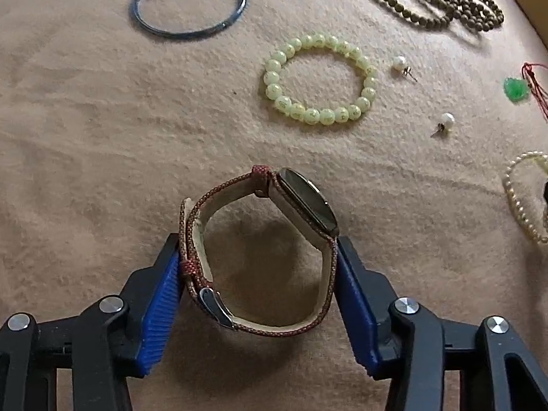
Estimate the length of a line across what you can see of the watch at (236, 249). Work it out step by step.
Real size ≈ 5.3 cm
Edge pixels: (178, 248), (337, 252)
Size in pixels = sqrt((337 - 178)^2 + (252 - 248)^2) = 159 px
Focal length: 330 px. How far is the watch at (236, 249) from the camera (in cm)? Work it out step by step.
Distance = focal length * real size / size in pixels = 330 * 5.3 / 159 = 11.0 cm
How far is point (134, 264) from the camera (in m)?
0.121
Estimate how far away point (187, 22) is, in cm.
17.4
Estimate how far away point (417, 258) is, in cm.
13.0
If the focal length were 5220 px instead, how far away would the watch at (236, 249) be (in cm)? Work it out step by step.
Distance = focal length * real size / size in pixels = 5220 * 5.3 / 159 = 174.0 cm
